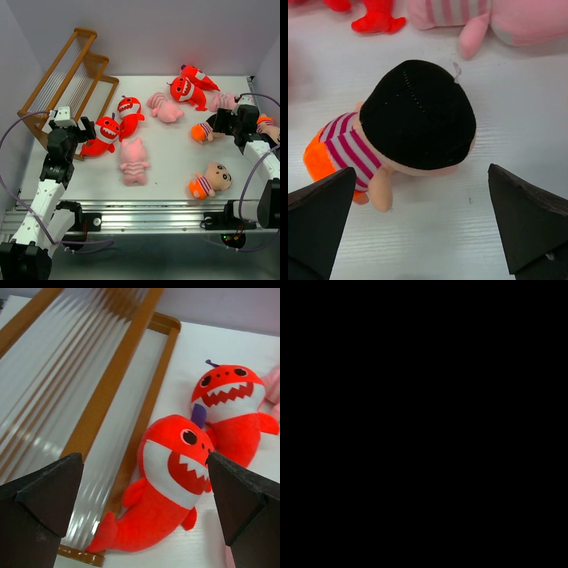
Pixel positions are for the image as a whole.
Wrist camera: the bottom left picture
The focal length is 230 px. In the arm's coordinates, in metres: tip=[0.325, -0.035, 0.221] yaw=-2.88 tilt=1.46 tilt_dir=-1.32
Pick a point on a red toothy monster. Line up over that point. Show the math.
Red toothy monster: at (164, 506)
Where the gripper would land: (127, 513)
Gap right in the image: about 0.043 m
Gap up in the image: about 0.007 m
Image right, in the arm's axes = (cos(yaw), sin(yaw)) = (cos(-2.88), sin(-2.88)) = (-0.966, -0.259)
Image up, in the arm's axes = (-sin(yaw), cos(yaw)) = (0.259, -0.966)
Move = gap right * image right + gap up * image up = 0.043 * (-0.966, -0.259) + 0.007 * (0.259, -0.966) = (-0.040, -0.018) m
New position = tip + move = (0.325, -0.035) + (-0.040, -0.018) = (0.285, -0.053) m
Distance to move = sqrt((-0.040)^2 + (-0.018)^2) = 0.044 m
Lined up before the move (within 0.02 m)? 0.044 >= 0.02, so no
